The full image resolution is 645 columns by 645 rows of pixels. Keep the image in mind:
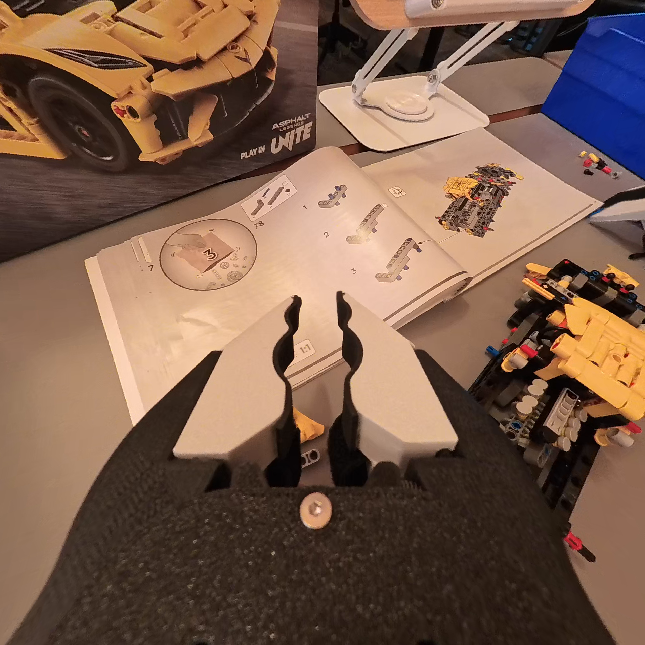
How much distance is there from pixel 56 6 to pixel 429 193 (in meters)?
0.319

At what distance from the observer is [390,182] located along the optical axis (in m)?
0.315

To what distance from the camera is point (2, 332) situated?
0.199m

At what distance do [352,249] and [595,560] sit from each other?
24.5 centimetres

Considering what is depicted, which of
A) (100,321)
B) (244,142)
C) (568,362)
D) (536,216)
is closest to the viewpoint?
(568,362)

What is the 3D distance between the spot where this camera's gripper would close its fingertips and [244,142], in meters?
0.224

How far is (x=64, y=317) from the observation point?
0.208 metres

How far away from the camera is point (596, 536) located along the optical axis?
16.8 cm

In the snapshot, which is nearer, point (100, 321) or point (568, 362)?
point (568, 362)

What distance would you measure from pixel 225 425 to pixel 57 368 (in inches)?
7.96

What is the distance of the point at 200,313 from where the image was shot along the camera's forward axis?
218 millimetres

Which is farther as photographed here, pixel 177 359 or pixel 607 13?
pixel 607 13

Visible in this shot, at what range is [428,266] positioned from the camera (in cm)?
21.5

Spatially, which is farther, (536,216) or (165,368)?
(536,216)

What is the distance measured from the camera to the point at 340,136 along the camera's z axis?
36.0cm

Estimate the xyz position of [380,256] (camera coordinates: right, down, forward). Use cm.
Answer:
(4.8, -5.5, 22.5)

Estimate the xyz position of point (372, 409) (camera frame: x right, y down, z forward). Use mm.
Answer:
(14, 24, 74)

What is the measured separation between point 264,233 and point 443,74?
401 mm

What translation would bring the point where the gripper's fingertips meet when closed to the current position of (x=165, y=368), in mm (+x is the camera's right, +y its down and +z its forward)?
(-113, 48, 43)

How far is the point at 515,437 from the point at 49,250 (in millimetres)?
385

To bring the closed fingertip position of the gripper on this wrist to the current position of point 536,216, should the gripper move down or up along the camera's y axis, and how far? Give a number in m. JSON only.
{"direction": "up", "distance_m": 0.106}

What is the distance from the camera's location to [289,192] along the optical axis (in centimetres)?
26.3

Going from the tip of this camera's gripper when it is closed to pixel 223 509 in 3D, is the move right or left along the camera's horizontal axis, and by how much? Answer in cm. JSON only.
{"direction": "left", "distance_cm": 1.8}

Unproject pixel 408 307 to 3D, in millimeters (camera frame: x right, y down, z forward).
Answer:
(66, -11, 207)

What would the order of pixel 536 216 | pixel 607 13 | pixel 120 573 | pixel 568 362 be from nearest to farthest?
pixel 120 573 → pixel 568 362 → pixel 536 216 → pixel 607 13

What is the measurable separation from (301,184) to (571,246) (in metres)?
0.296

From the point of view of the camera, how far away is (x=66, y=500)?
0.156 m
